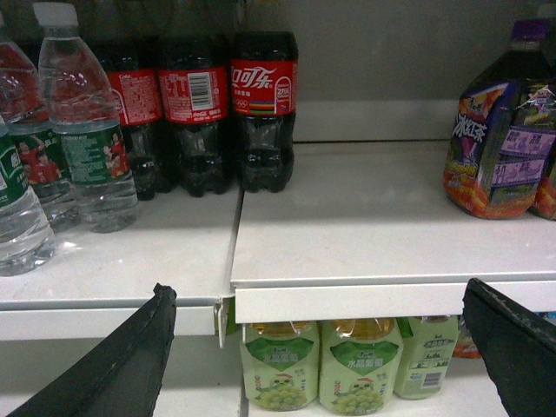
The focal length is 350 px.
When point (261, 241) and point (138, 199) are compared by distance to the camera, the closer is point (261, 241).
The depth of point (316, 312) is 30.2 cm.
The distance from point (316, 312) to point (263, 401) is 22.5 cm.
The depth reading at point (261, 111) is 39.5 cm.
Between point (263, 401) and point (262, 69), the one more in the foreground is point (262, 69).
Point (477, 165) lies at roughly 37.0 cm from the camera.
